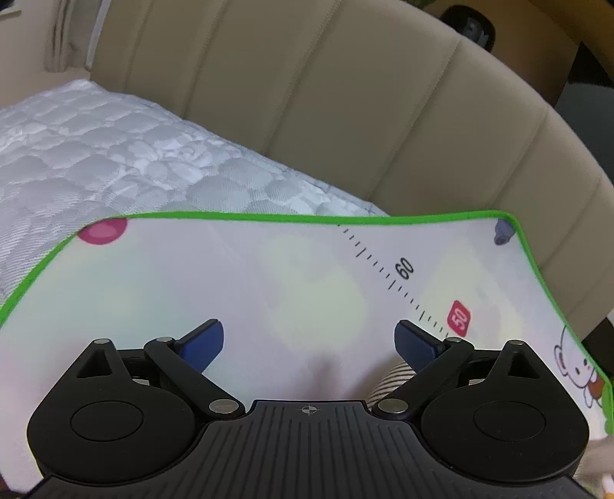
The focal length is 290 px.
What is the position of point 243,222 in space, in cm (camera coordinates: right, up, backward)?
(-5.7, 3.0, -25.8)

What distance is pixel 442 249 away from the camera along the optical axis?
14.40 inches

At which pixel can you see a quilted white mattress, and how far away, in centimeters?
(96, 154), 25.6 centimeters

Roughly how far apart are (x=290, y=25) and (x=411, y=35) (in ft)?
0.584

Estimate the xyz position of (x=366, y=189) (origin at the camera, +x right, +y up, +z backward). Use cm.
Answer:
(9.4, 10.2, -43.1)

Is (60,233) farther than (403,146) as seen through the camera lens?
No

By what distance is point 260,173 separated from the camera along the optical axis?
367 millimetres

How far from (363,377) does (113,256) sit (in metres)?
0.205

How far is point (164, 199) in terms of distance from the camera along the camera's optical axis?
25.4cm

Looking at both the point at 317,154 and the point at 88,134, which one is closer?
the point at 88,134

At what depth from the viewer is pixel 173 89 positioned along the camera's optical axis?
40.7cm

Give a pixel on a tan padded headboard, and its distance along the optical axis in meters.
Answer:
[345,96], 0.367 meters

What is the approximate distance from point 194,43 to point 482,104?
0.469 metres

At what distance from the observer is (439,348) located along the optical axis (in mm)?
97

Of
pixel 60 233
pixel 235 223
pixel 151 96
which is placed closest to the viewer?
pixel 60 233

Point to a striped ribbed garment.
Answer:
[388, 384]

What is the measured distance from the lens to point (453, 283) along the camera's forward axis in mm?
342

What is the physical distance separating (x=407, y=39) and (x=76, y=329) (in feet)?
1.586

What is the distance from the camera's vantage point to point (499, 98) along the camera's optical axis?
0.306 meters

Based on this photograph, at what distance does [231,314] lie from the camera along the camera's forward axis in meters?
0.191
